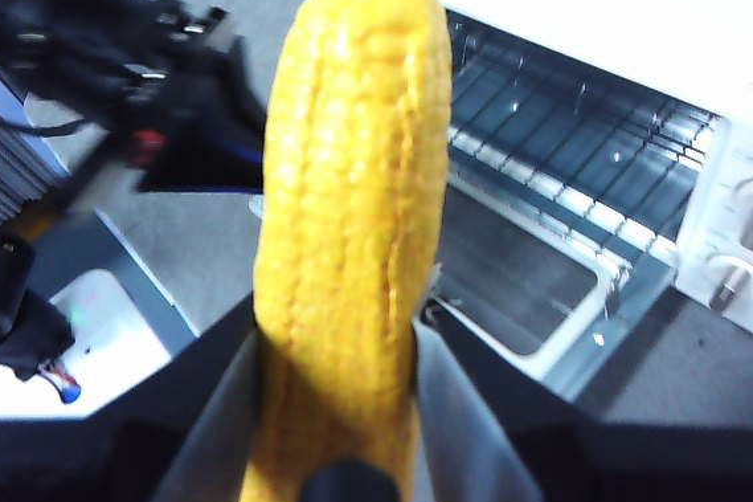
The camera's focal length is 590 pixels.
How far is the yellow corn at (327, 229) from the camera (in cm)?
11.0
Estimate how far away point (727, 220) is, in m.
0.337
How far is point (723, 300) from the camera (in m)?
0.358
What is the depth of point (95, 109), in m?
0.271
